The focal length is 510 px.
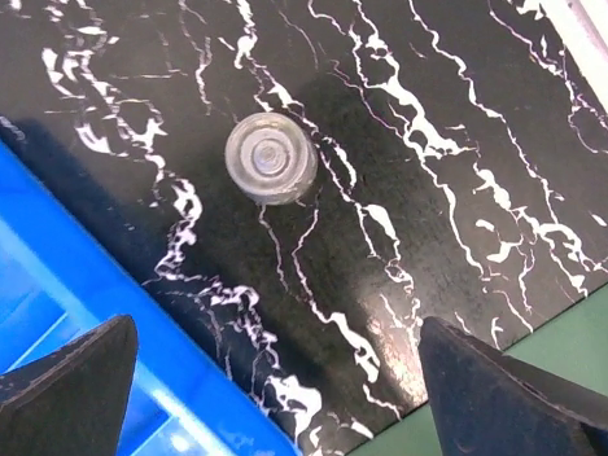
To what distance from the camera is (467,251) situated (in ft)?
1.07

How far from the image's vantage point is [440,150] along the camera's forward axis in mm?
325

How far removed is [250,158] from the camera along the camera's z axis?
243 millimetres

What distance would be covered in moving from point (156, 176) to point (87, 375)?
0.784 feet

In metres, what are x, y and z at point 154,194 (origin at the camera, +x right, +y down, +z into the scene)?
(-0.098, -0.022, 0.332)

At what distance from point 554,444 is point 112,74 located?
33.0 cm

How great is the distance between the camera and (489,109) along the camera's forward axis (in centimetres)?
32.3

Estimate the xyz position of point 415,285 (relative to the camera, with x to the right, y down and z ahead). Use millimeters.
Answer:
(71, 37, 328)

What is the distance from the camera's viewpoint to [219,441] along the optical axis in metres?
0.25

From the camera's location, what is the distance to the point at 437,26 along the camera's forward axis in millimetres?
323

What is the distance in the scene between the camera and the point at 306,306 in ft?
1.08

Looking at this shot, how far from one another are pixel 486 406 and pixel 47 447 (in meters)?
0.09

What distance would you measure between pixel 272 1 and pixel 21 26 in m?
0.17

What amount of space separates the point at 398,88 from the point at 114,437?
0.876ft

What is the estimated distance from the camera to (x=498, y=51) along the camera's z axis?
1.057ft

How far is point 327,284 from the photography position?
1.082 ft

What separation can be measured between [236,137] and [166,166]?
4.12 inches

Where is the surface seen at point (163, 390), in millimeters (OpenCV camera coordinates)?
(-71, 82, 248)
